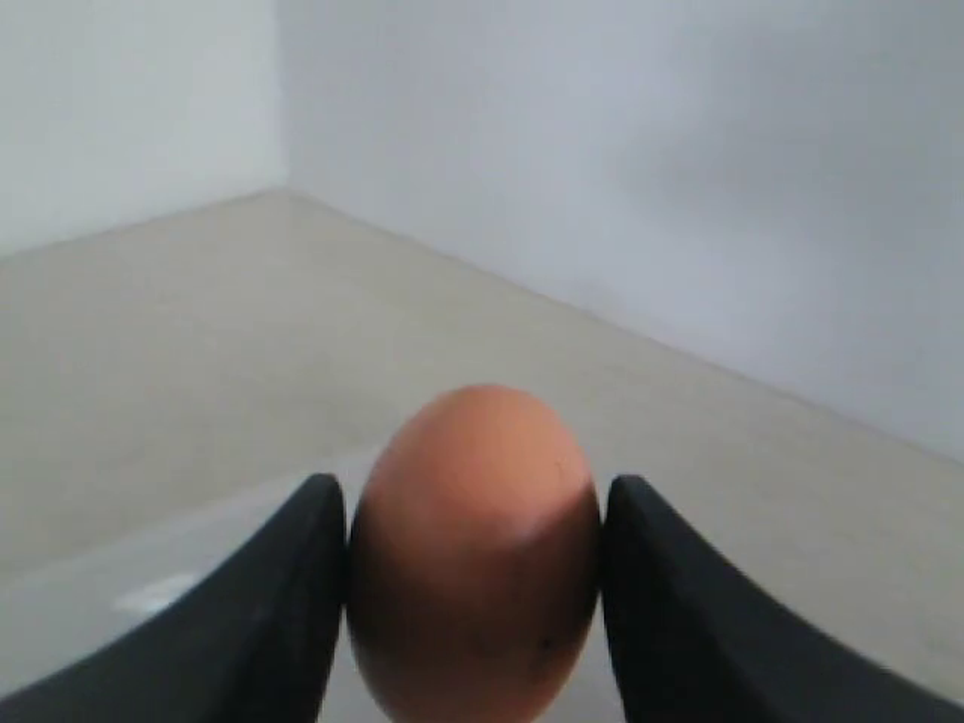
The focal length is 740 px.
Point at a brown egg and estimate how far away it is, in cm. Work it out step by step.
Location: (476, 526)
Endpoints: (351, 550), (596, 560)
Span in the image = √((596 − 351)² + (560 − 550)²) = 245 px
Physical span ≈ 3.7 cm
Distance = focal length × physical span / span in the image = 740 × 3.7 / 245 = 11.2 cm
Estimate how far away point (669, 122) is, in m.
0.50
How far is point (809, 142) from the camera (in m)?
0.44
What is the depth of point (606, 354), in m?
0.56
